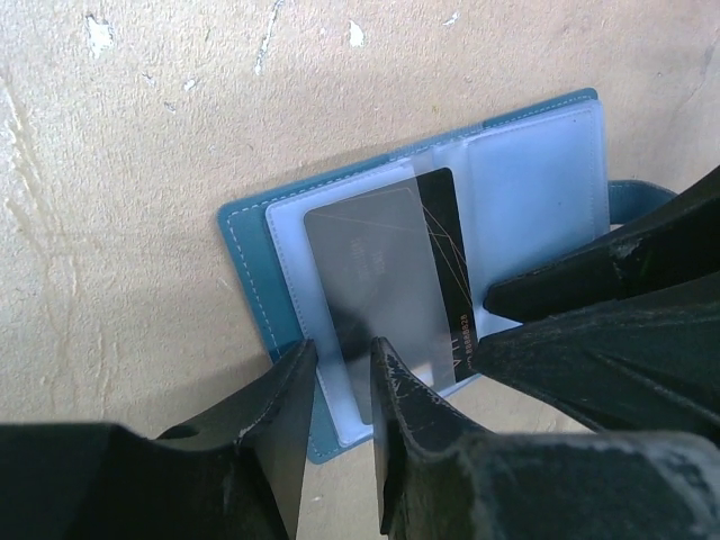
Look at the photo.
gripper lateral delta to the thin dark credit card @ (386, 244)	Right by 1.5 centimeters
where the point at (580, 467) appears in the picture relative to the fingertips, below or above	Below
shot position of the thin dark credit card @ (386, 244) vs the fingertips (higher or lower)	Higher
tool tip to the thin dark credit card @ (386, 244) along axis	2.5 centimeters
